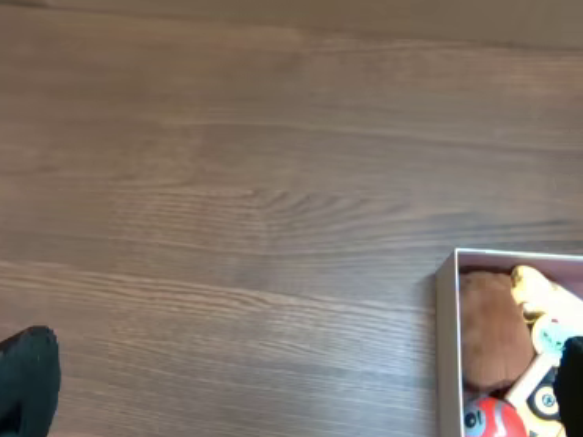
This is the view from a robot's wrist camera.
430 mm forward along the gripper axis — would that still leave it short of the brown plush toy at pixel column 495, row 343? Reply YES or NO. NO.
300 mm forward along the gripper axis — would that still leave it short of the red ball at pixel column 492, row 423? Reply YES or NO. NO.
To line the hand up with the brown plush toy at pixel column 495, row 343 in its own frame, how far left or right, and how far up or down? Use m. right 0.166 / down 0.274
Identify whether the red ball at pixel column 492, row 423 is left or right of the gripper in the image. right
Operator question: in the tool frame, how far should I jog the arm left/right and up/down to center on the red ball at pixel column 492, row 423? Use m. right 0.151 / down 0.307
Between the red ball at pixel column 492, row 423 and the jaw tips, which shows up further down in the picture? The red ball at pixel column 492, row 423.
